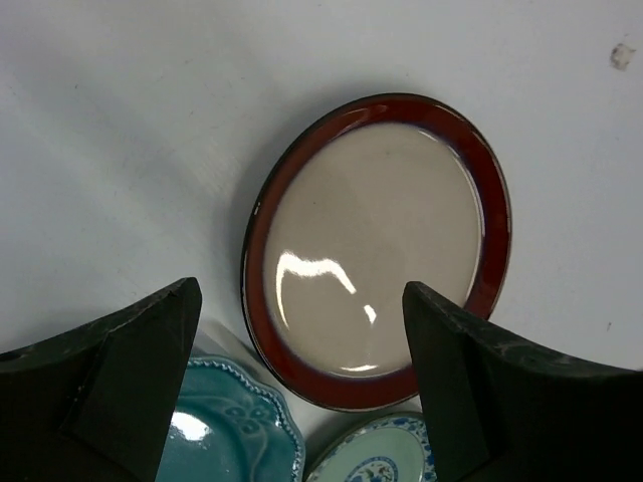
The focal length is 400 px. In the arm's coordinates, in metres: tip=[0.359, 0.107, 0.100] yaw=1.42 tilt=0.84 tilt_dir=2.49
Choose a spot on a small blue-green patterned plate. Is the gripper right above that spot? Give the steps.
Small blue-green patterned plate: at (233, 432)
Spot straight below the gripper: (245, 257)
Gap right in the image ≈ -0.008 m
Gap up in the image ≈ -0.107 m
Image right, in the arm's axes = (cos(yaw), sin(yaw)) = (cos(1.42), sin(1.42)) = (0.150, 0.989)
Image up, in the arm's axes = (-sin(yaw), cos(yaw)) = (-0.989, 0.150)
Move = gap right × image right + gap up × image up = -0.008 × (0.150, 0.989) + (-0.107) × (-0.989, 0.150) = (0.105, -0.024) m
Goal = tip + move = (0.359, 0.107) + (0.105, -0.024) = (0.464, 0.083) m
Length of the move = √(0.105² + (-0.024)²) = 0.108 m
Lined up (within 0.02 m)? 0.108 ≥ 0.02, so no
